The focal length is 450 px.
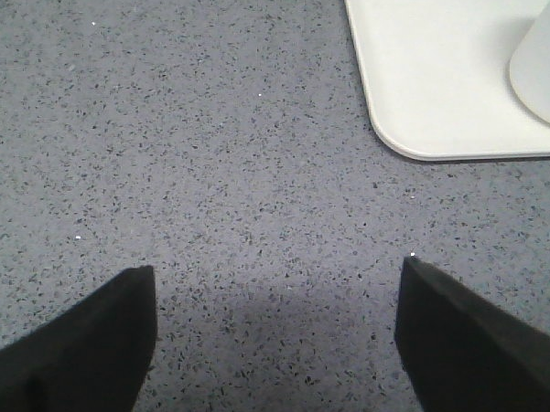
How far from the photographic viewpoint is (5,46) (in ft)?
1.003

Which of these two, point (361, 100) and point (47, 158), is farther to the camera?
point (361, 100)

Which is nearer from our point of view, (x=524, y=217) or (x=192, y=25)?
(x=524, y=217)

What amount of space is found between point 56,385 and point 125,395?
26 millimetres

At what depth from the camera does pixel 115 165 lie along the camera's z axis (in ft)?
0.888

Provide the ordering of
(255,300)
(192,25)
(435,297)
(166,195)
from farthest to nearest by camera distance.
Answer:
1. (192,25)
2. (166,195)
3. (255,300)
4. (435,297)

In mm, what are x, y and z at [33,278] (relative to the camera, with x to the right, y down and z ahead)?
(-126, 37, 238)

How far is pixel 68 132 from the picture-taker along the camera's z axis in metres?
0.279

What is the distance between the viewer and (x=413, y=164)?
28.6cm

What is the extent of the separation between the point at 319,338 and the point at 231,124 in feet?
0.469

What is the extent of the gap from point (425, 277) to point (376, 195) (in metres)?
0.176

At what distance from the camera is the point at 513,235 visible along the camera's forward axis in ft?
0.880

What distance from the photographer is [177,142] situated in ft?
0.923

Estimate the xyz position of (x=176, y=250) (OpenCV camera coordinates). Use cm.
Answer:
(-5.5, 2.5, 25.0)

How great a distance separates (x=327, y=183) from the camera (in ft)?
0.904

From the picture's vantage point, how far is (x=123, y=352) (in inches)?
3.60

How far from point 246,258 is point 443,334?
16.5cm

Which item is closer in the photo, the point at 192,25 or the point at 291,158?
the point at 291,158

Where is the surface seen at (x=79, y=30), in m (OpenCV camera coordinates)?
(-0.139, -0.124, 0.317)

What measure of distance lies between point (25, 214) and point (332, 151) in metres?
0.183

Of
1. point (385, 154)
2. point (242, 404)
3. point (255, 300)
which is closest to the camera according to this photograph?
point (242, 404)

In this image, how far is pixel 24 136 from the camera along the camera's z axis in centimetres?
27.5

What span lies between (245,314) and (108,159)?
0.126 meters
